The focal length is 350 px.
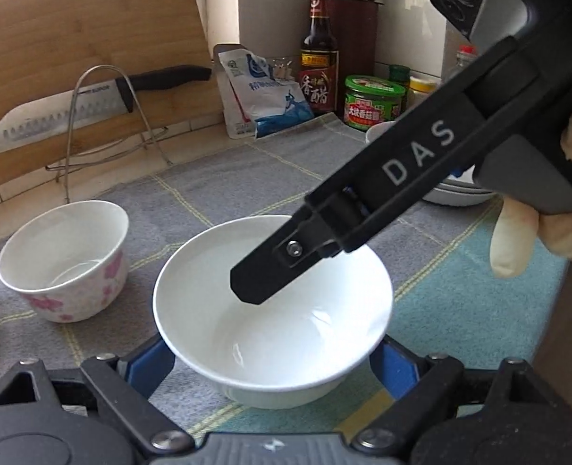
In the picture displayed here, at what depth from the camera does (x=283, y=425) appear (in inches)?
6.66

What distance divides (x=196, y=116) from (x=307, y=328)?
0.378m

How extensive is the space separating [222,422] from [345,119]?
53.4cm

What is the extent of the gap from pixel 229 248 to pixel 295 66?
487 millimetres

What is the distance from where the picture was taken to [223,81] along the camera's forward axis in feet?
1.699

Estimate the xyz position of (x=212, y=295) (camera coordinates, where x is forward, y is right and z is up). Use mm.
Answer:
(175, -37, -32)

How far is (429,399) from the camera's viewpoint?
72 millimetres

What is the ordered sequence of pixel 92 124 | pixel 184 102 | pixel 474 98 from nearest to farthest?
1. pixel 474 98
2. pixel 92 124
3. pixel 184 102

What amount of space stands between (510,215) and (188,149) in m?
0.449

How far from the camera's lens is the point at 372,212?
3.56 inches

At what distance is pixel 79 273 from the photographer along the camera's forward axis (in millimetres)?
254

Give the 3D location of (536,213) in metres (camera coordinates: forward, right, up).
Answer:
(0.126, 0.110, 0.010)

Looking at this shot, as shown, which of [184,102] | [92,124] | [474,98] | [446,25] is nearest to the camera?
[474,98]

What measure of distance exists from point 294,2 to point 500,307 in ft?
2.025

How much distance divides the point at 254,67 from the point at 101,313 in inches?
17.60

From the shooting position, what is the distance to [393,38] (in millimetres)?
589

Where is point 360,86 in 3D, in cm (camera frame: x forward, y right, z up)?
(53.1, 12.2, 23.7)

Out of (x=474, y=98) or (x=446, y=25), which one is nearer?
(x=474, y=98)

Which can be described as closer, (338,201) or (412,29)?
(338,201)

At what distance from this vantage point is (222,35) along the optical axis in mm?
573

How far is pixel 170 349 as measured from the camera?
0.425 feet

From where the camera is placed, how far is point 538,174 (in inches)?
4.32

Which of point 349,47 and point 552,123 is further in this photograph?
point 349,47
